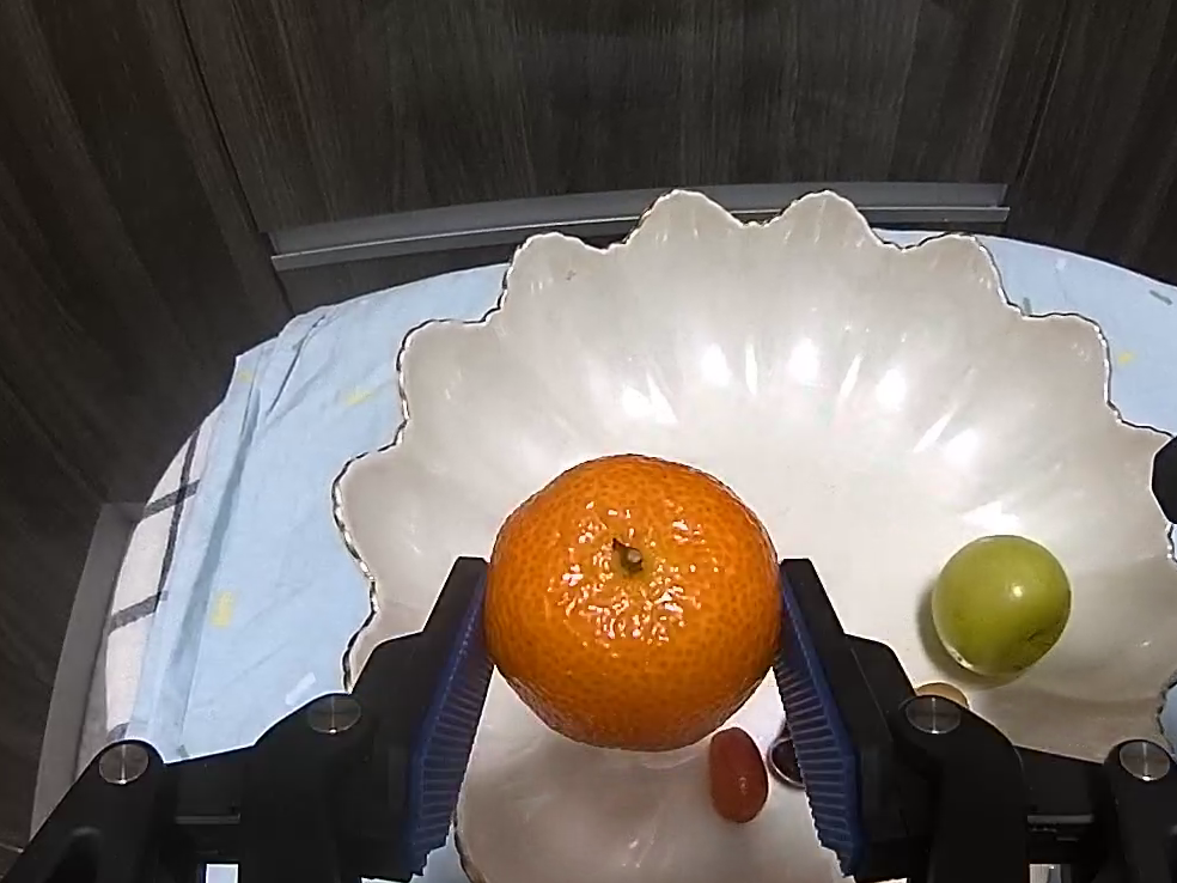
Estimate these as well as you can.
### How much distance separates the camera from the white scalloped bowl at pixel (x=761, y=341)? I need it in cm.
I'd estimate 30.3 cm.

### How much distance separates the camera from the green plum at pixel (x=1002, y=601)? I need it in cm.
I'd estimate 20.2 cm.

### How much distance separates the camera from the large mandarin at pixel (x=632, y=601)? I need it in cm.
I'd estimate 9.4 cm.

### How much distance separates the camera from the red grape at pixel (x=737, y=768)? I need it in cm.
I'd estimate 19.6 cm.

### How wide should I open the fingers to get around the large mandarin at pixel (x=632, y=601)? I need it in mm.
About 43 mm across.

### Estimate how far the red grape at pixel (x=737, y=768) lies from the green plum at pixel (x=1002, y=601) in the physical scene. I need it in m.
The distance is about 0.096 m.

